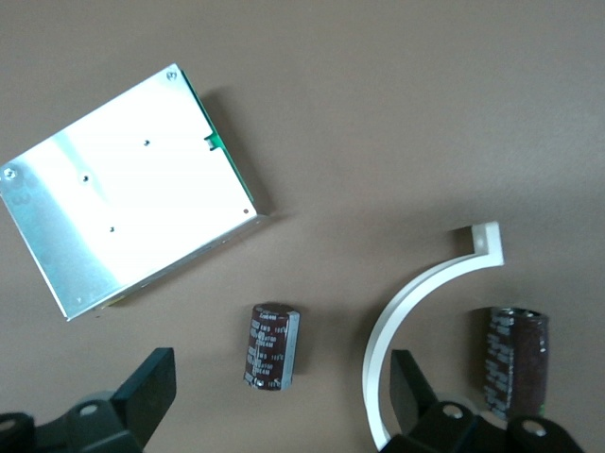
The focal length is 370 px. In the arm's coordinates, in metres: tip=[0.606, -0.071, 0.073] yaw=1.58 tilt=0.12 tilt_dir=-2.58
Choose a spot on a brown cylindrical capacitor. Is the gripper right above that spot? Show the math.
Brown cylindrical capacitor: at (274, 325)
Spot straight below the gripper: (294, 335)
Offset right in the picture ≈ -0.011 m
Offset up in the picture ≈ 0.007 m
Picture right, in the arm's axes = (cos(yaw), sin(yaw)) = (cos(1.58), sin(1.58)) = (-0.009, 1.000)
Picture up, in the arm's axes = (-sin(yaw), cos(yaw)) = (-1.000, -0.009)
Move = offset right × picture right + offset up × picture up = -0.011 × (-0.009, 1.000) + 0.007 × (-1.000, -0.009) = (-0.007, -0.011) m
New position = tip + move = (0.606, -0.071) + (-0.007, -0.011) = (0.599, -0.082) m
Length of the move = √((-0.007)² + (-0.011)²) = 0.013 m
Lined up (within 0.02 m)? 0.013 < 0.02, so yes
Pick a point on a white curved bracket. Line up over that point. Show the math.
White curved bracket: at (488, 255)
Spot straight below the gripper: (294, 335)
Offset right in the picture ≈ 0.112 m
Offset up in the picture ≈ 0.046 m
Picture right, in the arm's axes = (cos(yaw), sin(yaw)) = (cos(1.58), sin(1.58)) = (-0.009, 1.000)
Picture up, in the arm's axes = (-sin(yaw), cos(yaw)) = (-1.000, -0.009)
Move = offset right × picture right + offset up × picture up = 0.112 × (-0.009, 1.000) + 0.046 × (-1.000, -0.009) = (-0.047, 0.112) m
New position = tip + move = (0.606, -0.071) + (-0.047, 0.112) = (0.559, 0.041) m
Length of the move = √((-0.047)² + 0.112²) = 0.121 m
Lined up before moving (within 0.02 m)? 0.121 ≥ 0.02, so no
